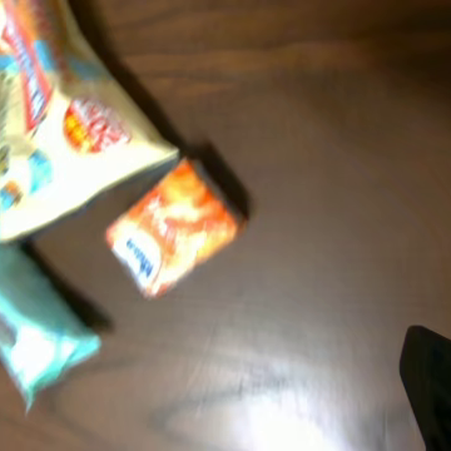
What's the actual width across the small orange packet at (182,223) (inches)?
Approx. 2.0 inches.

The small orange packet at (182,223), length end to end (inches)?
Approx. 2.9 inches.

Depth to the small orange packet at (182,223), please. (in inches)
Approx. 9.2 inches.

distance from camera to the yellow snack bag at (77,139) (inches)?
Approx. 9.4 inches.

